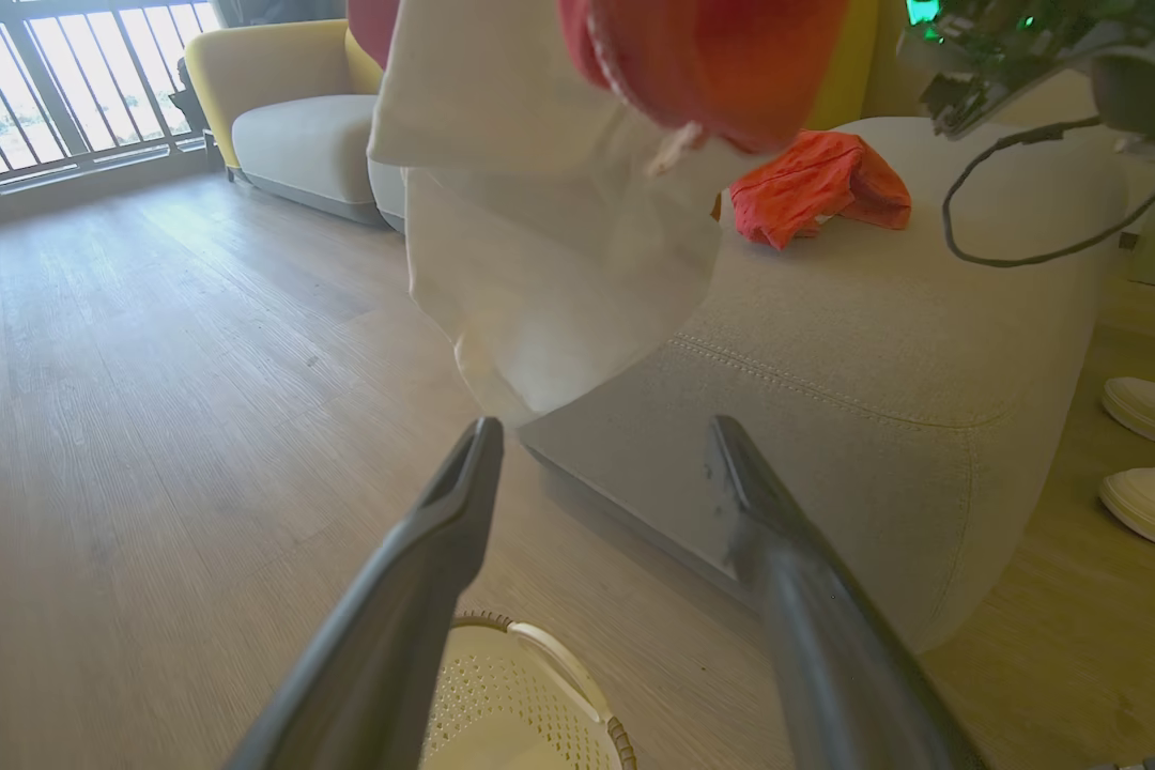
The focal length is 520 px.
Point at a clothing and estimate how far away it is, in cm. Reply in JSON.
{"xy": [829, 178], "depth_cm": 47.4}
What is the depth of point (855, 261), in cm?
48.0
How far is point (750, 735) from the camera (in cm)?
49.8
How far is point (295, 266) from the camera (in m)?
1.529
